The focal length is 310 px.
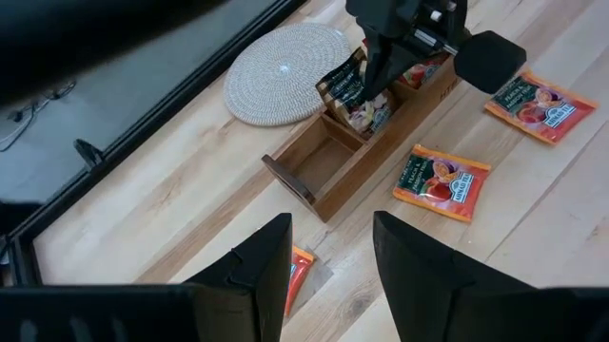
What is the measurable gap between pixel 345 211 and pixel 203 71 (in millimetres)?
334

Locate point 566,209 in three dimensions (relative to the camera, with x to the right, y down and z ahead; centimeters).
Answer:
(22.7, 3.1, 26.6)

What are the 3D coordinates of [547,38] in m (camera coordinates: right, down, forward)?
(0.277, -0.156, 0.350)

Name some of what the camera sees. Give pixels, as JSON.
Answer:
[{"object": "orange sachet", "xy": [297, 272]}, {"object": "wooden tray", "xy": [328, 169]}]

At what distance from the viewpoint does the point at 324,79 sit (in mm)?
317

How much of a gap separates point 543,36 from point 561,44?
21 mm

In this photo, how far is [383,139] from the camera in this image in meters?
0.306

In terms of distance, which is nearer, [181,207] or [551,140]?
[551,140]

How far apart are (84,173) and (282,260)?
0.488 metres

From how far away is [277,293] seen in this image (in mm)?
80

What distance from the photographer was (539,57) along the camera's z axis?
34.2 centimetres

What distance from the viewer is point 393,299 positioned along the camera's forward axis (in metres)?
0.087

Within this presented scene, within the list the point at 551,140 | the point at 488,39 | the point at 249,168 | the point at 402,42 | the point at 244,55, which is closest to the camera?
the point at 488,39

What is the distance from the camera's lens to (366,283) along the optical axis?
0.942ft

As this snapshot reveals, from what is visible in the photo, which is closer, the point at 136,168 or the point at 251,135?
the point at 251,135

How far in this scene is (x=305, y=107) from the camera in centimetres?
40.1

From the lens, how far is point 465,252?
27.4cm

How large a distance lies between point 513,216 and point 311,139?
0.208m
